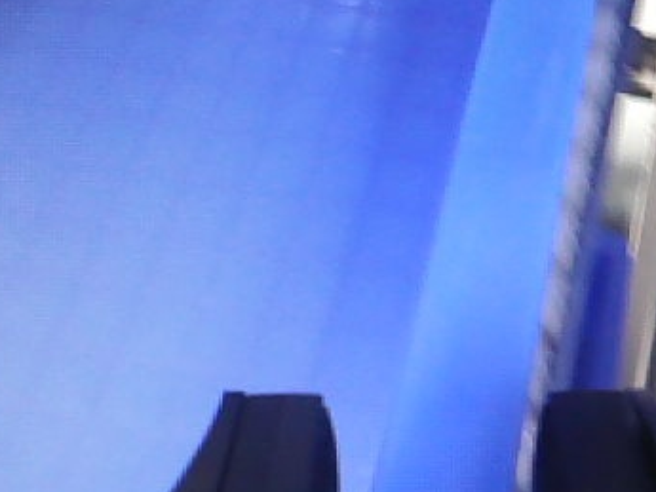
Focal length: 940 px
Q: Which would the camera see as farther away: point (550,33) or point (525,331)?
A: Point (550,33), I'd say.
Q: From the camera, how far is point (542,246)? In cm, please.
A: The camera is 17 centimeters from point (542,246).
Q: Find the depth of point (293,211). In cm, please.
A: I'd estimate 32 centimeters.
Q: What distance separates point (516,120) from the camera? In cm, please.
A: That's 19 centimeters.
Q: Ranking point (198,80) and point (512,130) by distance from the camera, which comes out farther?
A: My answer is point (198,80).
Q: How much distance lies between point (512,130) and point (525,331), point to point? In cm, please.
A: That's roughly 4 centimeters.
